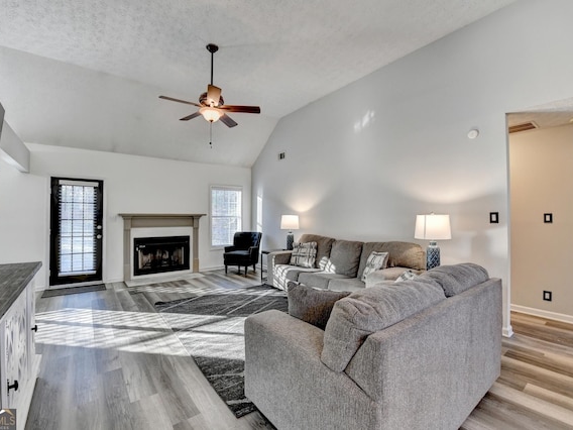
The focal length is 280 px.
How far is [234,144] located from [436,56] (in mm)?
4292

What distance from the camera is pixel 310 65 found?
13.4ft

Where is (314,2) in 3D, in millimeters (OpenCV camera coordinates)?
(274, -2134, 2837)

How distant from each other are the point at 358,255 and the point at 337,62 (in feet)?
9.23

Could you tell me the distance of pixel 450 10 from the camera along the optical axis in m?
3.09

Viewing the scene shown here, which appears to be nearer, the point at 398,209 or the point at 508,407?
the point at 508,407

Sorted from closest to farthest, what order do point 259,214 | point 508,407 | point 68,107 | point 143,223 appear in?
point 508,407 → point 68,107 → point 143,223 → point 259,214

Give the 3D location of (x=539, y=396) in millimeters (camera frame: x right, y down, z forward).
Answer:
(1861, 1336, 2155)

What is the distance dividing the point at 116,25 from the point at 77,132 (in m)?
2.75

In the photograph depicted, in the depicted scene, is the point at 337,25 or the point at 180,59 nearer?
the point at 337,25

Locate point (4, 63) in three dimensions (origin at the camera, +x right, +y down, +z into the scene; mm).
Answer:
(-3828, -2062, 3662)

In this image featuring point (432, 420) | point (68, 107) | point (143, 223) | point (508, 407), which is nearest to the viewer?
point (432, 420)

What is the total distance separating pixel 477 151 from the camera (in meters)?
3.34

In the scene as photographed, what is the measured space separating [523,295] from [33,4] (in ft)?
21.8

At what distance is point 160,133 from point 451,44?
16.5 feet

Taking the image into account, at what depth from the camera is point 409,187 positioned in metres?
4.02

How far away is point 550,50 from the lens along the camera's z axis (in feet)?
9.33

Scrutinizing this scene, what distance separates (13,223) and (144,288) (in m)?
2.39

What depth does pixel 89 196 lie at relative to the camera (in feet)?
17.5

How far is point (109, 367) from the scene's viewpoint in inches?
95.2

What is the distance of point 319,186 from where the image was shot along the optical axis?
5.38 metres

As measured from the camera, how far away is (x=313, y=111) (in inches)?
216

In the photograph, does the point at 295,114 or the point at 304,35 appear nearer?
the point at 304,35
